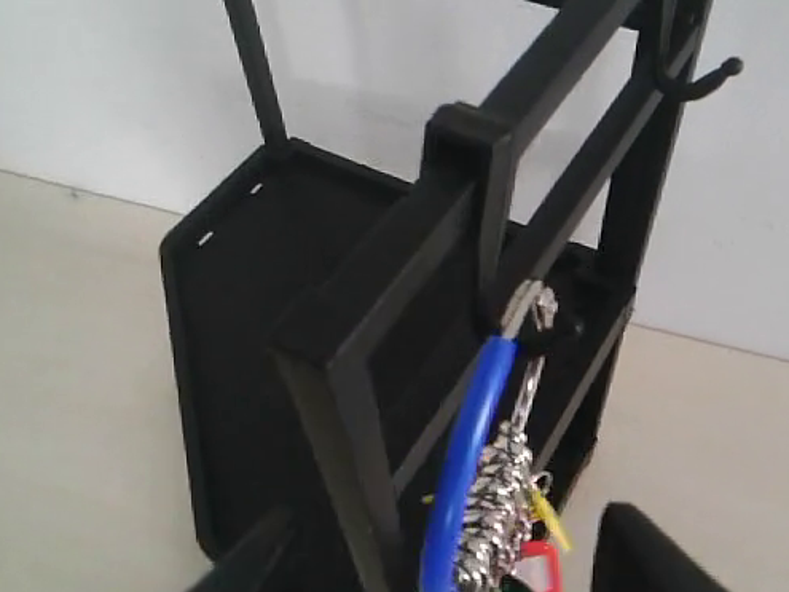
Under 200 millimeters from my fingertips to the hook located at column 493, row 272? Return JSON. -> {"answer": true}
